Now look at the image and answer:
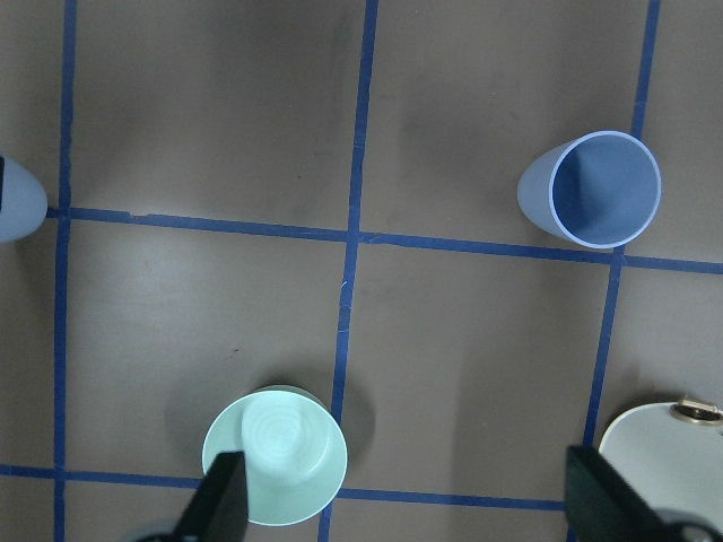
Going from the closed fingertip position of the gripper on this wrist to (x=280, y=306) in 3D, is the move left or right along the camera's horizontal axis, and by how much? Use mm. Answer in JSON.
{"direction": "left", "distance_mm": 85}

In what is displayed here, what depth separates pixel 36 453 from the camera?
473mm

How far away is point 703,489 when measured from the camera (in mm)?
497

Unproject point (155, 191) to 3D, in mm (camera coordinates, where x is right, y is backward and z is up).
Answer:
(-177, -446, 68)

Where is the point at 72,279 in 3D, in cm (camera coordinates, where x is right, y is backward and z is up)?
(-25.1, -45.3, -0.7)

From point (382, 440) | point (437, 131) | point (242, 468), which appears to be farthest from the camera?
point (382, 440)

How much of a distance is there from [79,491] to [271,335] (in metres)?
0.231

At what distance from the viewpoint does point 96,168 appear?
0.441 metres

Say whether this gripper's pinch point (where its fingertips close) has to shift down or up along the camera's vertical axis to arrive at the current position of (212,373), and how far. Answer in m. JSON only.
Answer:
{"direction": "down", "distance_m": 0.034}

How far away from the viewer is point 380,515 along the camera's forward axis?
49.4 centimetres

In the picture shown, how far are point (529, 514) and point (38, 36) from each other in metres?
0.603

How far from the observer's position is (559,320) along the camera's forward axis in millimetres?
475

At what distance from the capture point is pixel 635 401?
1.604 ft

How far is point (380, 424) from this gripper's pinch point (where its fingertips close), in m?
0.332

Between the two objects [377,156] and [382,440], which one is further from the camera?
[382,440]

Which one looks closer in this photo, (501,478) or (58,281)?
(58,281)

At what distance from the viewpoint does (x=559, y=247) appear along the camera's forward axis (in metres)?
0.466

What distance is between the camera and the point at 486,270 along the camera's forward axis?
1.530 ft

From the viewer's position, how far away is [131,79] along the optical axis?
43.2cm

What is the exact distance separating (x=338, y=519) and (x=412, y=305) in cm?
21.6

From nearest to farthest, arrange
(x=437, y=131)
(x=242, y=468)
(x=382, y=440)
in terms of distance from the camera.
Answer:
(x=242, y=468) → (x=437, y=131) → (x=382, y=440)

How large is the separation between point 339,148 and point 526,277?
0.200 meters

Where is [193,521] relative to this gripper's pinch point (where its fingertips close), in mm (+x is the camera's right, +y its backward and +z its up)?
(-48, 49, 5)

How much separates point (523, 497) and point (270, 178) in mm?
377

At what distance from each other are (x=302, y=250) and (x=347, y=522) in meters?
0.260

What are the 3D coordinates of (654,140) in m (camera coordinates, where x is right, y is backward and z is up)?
(0.253, -0.457, 0.114)

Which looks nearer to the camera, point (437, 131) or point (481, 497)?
point (437, 131)
